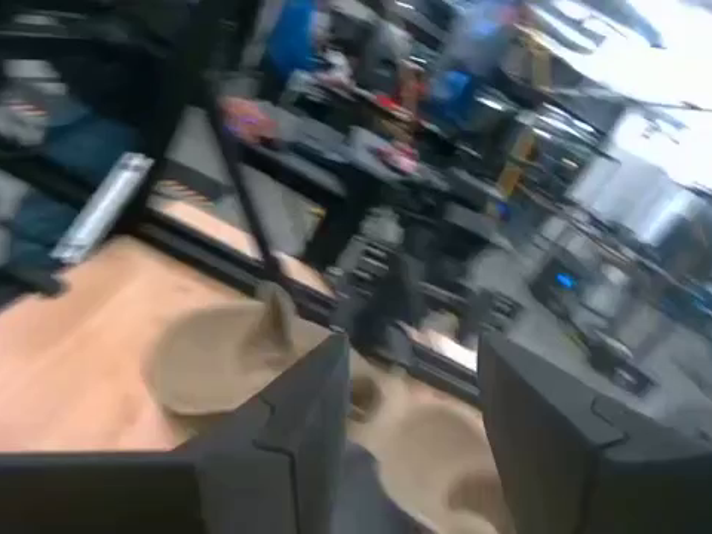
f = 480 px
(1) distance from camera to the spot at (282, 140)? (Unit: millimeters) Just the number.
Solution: 1175
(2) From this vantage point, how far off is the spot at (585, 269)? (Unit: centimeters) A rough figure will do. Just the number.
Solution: 450
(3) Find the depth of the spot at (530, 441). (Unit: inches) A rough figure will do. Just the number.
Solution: 3
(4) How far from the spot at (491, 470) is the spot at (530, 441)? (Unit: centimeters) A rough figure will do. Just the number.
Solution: 44
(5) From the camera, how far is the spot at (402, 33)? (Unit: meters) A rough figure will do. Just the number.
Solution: 3.46
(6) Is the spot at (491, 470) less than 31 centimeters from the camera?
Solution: no
